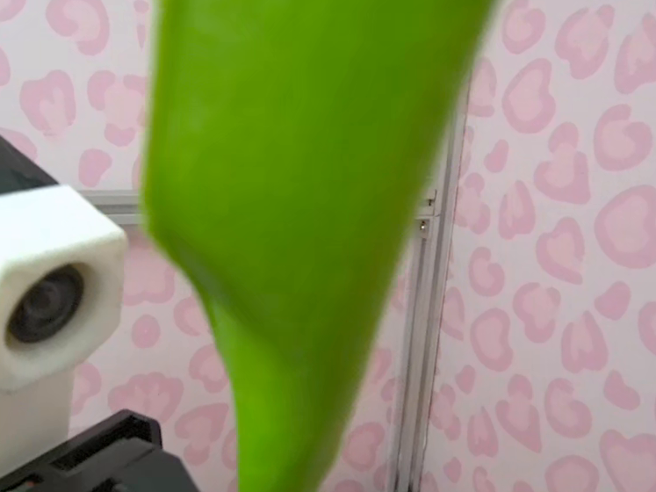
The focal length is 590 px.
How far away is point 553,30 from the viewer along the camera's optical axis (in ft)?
2.196

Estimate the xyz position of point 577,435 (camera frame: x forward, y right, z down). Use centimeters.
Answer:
(64.7, 25.9, 19.0)

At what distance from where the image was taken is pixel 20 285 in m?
0.099

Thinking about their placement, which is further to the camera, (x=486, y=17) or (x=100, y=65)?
(x=100, y=65)

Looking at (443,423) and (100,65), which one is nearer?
(100,65)

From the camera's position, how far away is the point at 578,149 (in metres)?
0.645

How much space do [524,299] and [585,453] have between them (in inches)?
6.51

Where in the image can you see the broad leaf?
(298,218)

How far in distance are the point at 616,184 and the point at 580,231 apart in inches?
2.24

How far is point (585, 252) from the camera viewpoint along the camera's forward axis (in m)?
0.641

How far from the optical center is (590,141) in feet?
2.088

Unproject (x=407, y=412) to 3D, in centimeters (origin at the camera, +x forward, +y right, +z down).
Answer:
(83.6, 10.8, 22.2)

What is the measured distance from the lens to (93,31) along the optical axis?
56.4cm

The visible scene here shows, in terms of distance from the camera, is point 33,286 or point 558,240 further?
point 558,240

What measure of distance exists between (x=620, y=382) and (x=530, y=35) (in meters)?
0.356

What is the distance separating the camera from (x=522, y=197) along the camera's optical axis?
705 mm

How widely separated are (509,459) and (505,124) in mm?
371

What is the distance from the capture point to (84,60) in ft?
1.852
